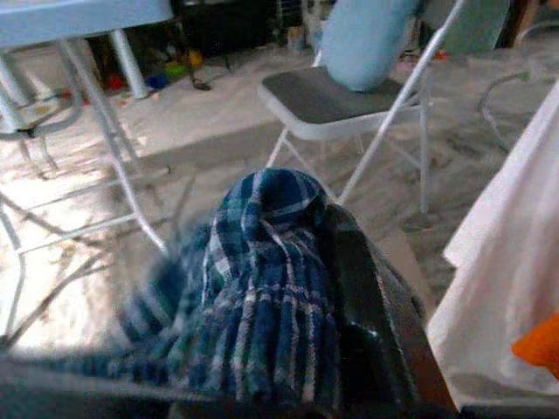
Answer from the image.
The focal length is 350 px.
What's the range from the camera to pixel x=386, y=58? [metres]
0.846 m

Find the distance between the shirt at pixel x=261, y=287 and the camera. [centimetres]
6.6 cm

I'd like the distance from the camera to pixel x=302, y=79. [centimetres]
101.7 cm

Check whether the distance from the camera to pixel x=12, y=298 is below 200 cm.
yes

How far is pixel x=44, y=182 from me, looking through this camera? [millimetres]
1476 mm

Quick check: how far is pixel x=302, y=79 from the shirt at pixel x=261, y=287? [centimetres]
102.5 cm

